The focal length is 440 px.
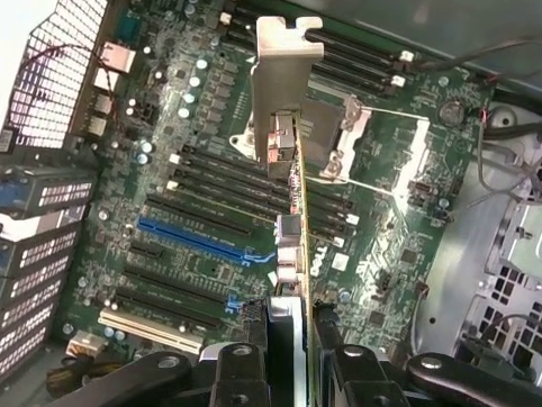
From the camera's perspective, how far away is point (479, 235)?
39.2 centimetres

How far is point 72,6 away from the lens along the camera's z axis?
0.264 meters

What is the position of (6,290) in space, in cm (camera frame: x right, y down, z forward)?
(-15.8, 5.2, 26.1)

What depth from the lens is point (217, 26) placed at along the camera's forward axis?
0.350 meters

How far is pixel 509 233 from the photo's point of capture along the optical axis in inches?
11.92

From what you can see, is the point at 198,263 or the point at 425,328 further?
the point at 425,328

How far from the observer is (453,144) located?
36.9 centimetres

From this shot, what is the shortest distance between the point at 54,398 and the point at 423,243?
305 mm

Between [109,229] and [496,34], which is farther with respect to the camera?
[109,229]

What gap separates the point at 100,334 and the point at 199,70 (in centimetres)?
23.3

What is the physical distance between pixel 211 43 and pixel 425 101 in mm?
181

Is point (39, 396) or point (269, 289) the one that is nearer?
point (39, 396)

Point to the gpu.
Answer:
(294, 228)

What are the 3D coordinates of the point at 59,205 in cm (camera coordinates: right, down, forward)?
(-14.3, 0.1, 29.6)

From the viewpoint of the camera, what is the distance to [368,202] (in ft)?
1.212

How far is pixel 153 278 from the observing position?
366 mm

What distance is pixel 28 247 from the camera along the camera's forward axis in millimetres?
273

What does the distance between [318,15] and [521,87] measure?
17.9cm

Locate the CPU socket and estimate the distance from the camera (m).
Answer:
(355, 133), 0.354 m
